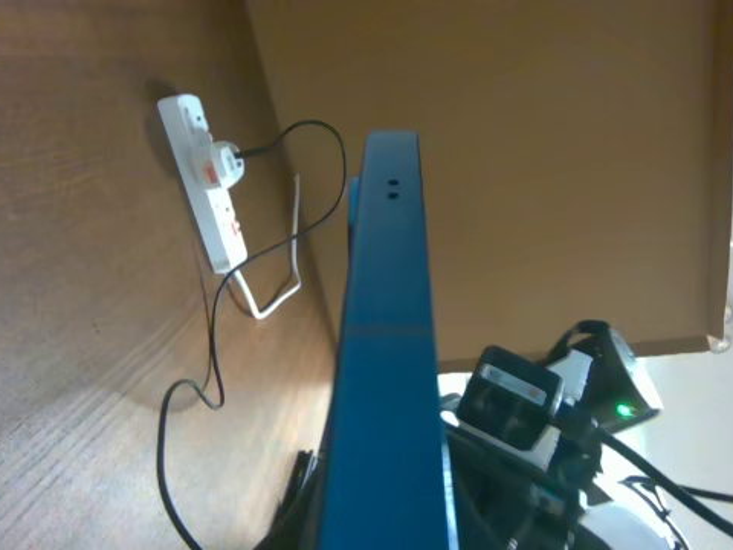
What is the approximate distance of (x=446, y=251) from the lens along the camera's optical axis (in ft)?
3.231

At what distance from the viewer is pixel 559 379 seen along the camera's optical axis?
23.4 cm

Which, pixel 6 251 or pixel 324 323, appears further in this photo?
pixel 324 323

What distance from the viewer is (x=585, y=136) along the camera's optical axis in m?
0.856

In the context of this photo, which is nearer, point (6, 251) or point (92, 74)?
point (6, 251)

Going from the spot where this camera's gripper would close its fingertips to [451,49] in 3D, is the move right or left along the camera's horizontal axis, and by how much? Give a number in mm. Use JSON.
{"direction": "right", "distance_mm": 140}

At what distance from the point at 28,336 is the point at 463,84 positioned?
0.747 m

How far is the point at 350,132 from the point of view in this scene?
925mm

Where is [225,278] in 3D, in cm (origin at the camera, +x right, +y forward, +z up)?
(-16.7, 60.3, -0.5)

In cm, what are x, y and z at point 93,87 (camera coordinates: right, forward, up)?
(-24.0, 45.1, 16.6)

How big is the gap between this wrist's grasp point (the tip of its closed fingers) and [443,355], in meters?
1.015

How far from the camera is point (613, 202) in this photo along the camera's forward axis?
2.936ft

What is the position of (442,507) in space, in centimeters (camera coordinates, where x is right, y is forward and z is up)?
(1.0, 6.4, -3.0)

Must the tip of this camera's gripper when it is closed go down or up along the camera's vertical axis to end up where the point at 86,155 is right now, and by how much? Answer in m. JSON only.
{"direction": "up", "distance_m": 0.134}

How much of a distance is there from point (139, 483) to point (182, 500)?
66mm

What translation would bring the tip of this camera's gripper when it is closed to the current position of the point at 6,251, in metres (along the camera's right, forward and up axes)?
(-0.242, 0.245, 0.050)

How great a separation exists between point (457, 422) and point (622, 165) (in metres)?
0.784

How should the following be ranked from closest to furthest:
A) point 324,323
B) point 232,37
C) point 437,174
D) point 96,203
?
point 96,203 < point 232,37 < point 437,174 < point 324,323

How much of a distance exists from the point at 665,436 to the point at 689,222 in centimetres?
283.2

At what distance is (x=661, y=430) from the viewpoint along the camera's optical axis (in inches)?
121.29

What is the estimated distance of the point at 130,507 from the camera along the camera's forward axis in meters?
0.412

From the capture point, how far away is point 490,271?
0.988 meters

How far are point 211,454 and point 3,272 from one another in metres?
0.290

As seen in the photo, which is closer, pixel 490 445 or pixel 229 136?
pixel 490 445

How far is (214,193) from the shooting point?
58.4cm

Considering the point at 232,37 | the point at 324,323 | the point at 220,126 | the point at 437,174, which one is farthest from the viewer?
the point at 324,323

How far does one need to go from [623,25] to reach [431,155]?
1.239 feet
